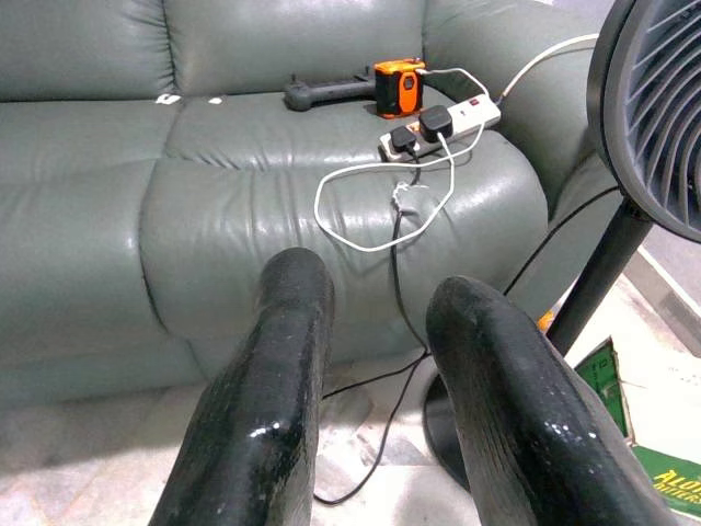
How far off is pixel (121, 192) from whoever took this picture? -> Approx. 58.5 cm
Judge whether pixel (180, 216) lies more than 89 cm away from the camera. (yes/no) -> No
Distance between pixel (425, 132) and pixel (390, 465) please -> Approx. 55.5 cm
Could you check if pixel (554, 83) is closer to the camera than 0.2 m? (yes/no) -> No
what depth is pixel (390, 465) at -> Approx. 76.5 cm
